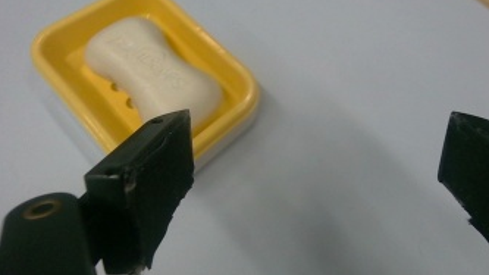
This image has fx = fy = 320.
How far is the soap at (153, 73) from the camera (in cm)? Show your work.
Real size ≈ 3.8 cm
Endpoints: (130, 99), (174, 52)
Size in pixels = √((174 − 130)² + (99 − 52)²) = 64 px
Depth = focal length × real size / size in pixels = 320 × 3.8 / 64 = 19.0 cm
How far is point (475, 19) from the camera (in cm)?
29.6
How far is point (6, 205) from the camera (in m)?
0.184
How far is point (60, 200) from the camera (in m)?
0.063
